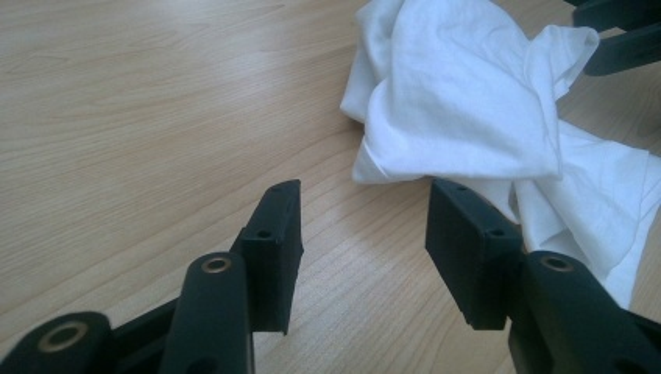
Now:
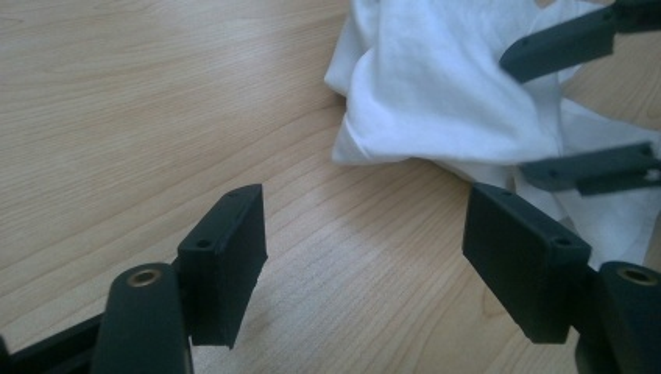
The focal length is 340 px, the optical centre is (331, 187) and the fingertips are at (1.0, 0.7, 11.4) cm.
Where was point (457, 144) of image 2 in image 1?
[466, 163]
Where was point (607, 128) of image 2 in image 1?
[599, 147]
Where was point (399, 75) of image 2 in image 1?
[412, 102]
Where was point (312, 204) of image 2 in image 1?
[332, 221]
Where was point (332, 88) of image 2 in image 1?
[348, 114]
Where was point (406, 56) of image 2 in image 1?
[417, 87]
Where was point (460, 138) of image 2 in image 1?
[469, 158]
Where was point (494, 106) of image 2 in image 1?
[500, 130]
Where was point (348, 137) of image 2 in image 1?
[367, 159]
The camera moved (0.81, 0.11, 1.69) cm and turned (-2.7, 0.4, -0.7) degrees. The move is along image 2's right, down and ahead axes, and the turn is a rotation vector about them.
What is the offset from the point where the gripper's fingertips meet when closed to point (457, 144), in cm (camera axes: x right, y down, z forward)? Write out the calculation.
In image 1: (466, 163)
Lens distortion: small
With the camera's turn undone = (466, 163) rotated by (2.7, -0.4, 0.7) degrees = (464, 149)
Disparity in x = 464 − 457 = 7 px, too small to triangulate
Depth ≈ 13.2 cm
Right of the camera = (x − centre x) × depth ÷ focal length = (457 − 331) × 13.2 ÷ 340 = 4.9 cm
Down from the camera = (y − centre y) × depth ÷ focal length = (144 − 187) × 13.2 ÷ 340 = -1.7 cm
Offset = (right, down, depth) − fingertips = (4.9, -1.7, 13.2) − (1.0, 0.7, 11.4) = (3.9, -2.4, 1.8) cm
Is that point where the fingertips would close? no
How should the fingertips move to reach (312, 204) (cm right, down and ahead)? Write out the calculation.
In image 1: (332, 221)
Lens distortion: small
With the camera's turn undone = (332, 221) rotated by (2.7, -0.4, 0.7) degrees = (329, 205)
Disparity in x = 329 − 312 = 17 px
Pixels from centre = 329 − 331 = -2 px
Depth = (focal length × move right − pixels from centre × move ahead) ÷ disparity = (340 × 0.81 − (-2) × 1.69) ÷ 17 = (275.4 − (-3.38)) ÷ 17 = 278.78 ÷ 17 = 16.4 cm
Right of the camera = (x − centre x) × depth ÷ focal length = (312 − 331) × 16.4 ÷ 340 = -0.9 cm
Down from the camera = (y − centre y) × depth ÷ focal length = (204 − 187) × 16.4 ÷ 340 = 0.8 cm
Offset = (right, down, depth) − fingertips = (-0.9, 0.8, 16.4) − (1.0, 0.7, 11.4) = (-1.9, 0.1, 5.0) cm
Is that point where the fingertips would close? no
